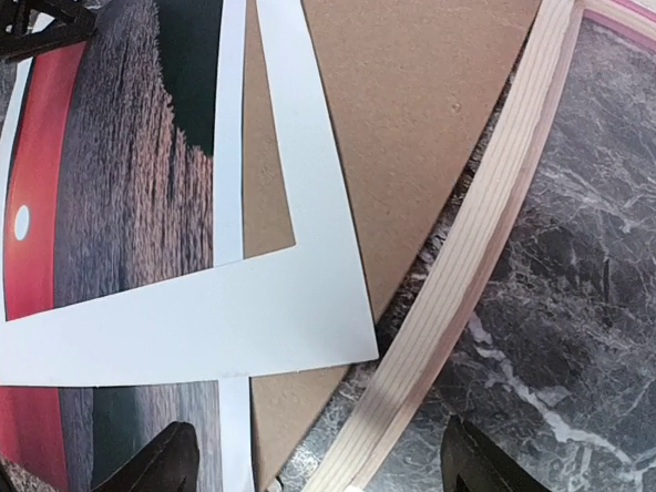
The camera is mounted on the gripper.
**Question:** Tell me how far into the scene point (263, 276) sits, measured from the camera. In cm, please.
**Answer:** 16.0

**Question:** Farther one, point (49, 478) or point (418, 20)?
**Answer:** point (49, 478)

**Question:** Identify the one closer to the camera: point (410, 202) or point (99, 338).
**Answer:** point (410, 202)

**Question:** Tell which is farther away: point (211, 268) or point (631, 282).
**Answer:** point (211, 268)

